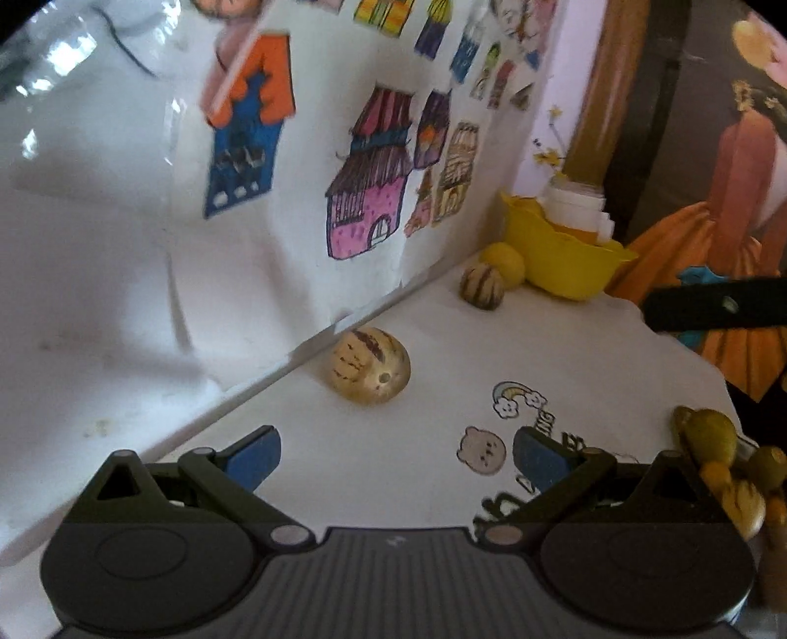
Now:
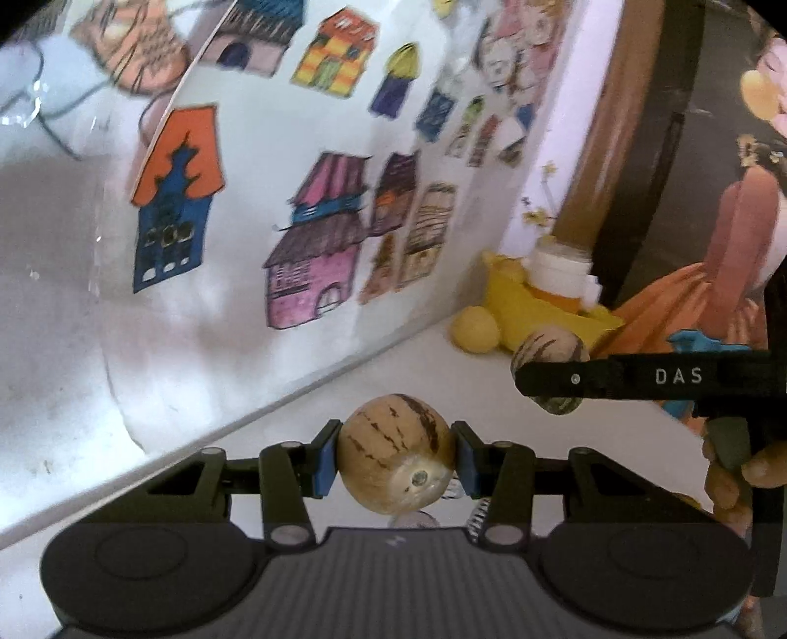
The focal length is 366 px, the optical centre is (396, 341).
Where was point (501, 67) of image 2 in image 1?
[512, 16]
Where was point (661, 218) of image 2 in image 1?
[664, 159]
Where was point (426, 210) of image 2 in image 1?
[456, 147]
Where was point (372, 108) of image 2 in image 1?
[416, 48]
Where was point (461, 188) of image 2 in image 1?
[482, 128]
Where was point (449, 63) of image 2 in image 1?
[474, 10]
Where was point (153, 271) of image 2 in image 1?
[225, 195]
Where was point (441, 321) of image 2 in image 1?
[468, 258]
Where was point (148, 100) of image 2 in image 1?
[225, 24]
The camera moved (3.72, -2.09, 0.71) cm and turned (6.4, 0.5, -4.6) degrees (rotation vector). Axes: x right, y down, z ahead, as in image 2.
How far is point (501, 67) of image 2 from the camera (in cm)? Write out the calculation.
In image 1: (512, 16)
Lens distortion: too large to triangulate
Depth by eye ≈ 27.7 cm
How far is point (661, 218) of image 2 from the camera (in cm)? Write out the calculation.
In image 1: (664, 159)
Lens distortion: too large to triangulate
Depth by eye ≈ 59.5 cm
